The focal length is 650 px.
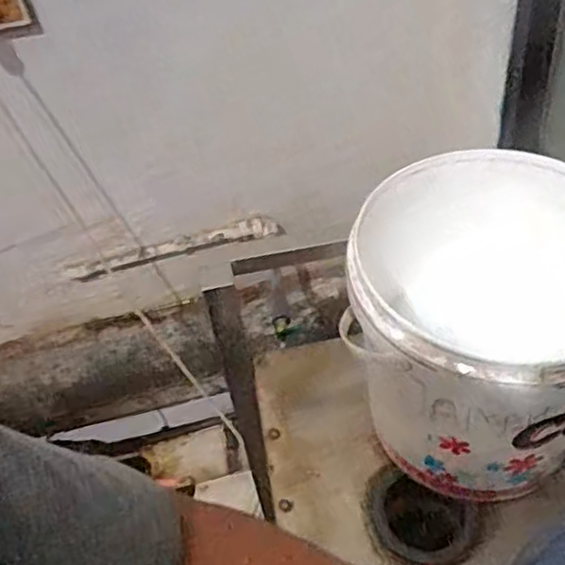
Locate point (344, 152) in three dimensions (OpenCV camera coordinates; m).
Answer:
(0.119, -0.249, 1.228)

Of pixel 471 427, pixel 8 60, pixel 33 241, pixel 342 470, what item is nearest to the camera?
pixel 471 427

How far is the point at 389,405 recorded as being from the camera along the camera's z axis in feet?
2.381

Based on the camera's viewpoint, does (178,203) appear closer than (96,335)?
Yes

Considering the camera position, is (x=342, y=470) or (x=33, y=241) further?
(x=33, y=241)

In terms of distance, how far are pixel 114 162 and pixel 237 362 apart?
1.826 ft

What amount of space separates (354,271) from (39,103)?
647mm

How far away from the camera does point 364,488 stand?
81.2 cm

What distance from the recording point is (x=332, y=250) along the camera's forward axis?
2.773ft

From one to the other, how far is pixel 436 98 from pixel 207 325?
665mm

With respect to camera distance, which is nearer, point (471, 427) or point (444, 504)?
point (471, 427)

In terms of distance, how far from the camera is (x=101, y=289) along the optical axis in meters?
1.311

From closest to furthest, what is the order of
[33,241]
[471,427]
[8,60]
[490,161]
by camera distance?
1. [471,427]
2. [490,161]
3. [8,60]
4. [33,241]

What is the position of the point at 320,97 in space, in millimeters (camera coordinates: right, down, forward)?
(69, -332, 1152)

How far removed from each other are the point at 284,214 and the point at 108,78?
17.31 inches

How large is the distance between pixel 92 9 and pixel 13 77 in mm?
160

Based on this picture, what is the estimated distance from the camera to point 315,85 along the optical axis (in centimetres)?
113.7

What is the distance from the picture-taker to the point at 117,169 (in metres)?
1.165

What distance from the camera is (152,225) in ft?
4.054

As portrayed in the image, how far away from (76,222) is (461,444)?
2.635 feet

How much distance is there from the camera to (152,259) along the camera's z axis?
1.280 metres

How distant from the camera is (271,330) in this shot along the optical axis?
1.457 m

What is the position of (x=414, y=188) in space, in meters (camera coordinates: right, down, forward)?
(0.158, -0.112, 0.766)
